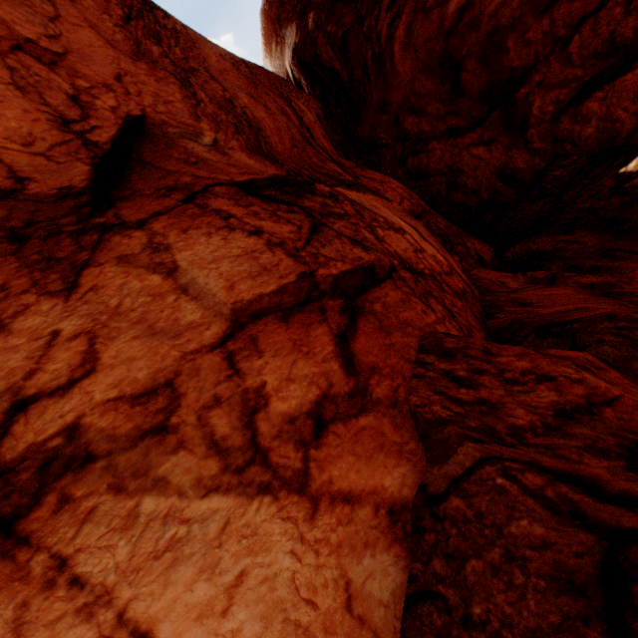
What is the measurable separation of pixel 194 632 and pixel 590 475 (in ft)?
6.78

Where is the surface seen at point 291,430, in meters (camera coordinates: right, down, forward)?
(-0.18, 0.73, 2.08)

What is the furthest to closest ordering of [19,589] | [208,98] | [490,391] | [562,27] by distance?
[562,27] → [208,98] → [490,391] → [19,589]

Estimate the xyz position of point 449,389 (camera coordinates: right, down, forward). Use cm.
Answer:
(99, 53, 242)

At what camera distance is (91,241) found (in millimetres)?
3002

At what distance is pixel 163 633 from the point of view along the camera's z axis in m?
1.49

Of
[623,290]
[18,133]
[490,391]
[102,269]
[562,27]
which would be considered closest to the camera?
[490,391]

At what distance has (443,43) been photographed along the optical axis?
8070 millimetres

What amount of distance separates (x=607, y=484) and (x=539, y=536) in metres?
0.43

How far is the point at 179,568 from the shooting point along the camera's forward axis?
1.62 meters

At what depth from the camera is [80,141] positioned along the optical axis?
4.02 m

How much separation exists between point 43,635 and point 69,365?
56.9 inches

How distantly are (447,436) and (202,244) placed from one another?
8.80 ft

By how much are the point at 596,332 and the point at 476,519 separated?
2267 mm

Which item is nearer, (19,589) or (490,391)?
(19,589)

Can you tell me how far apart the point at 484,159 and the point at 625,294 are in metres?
6.44

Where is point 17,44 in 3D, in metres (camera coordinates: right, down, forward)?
(-3.85, -3.50, 4.07)

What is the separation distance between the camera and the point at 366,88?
980cm

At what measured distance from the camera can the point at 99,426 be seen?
1.99 m

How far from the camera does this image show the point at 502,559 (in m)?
1.51

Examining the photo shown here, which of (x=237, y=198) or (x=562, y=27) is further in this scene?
(x=562, y=27)

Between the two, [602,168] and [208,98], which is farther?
[602,168]

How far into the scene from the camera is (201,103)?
5.63 m
